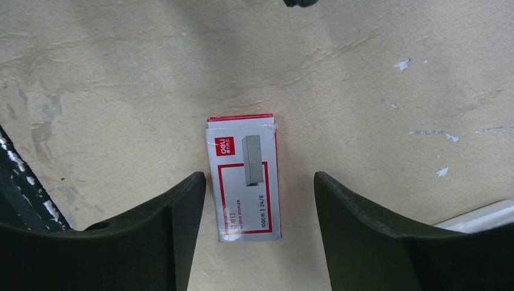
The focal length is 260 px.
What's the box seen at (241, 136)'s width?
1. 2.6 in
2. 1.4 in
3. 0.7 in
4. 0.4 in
2

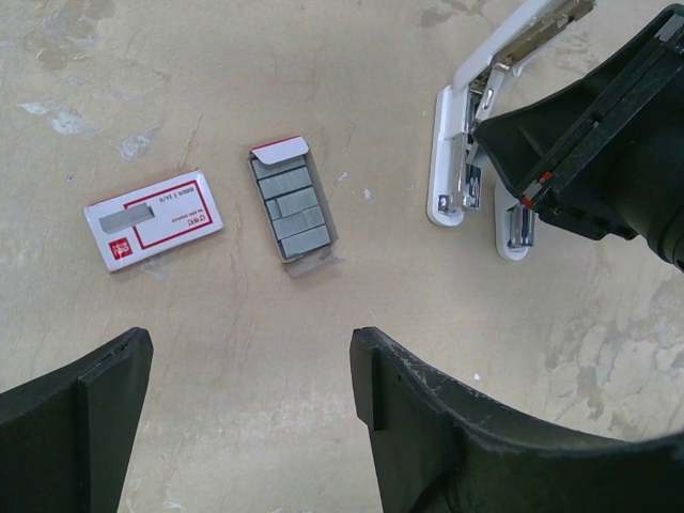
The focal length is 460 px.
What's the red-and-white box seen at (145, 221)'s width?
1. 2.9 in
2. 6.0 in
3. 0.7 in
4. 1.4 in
4

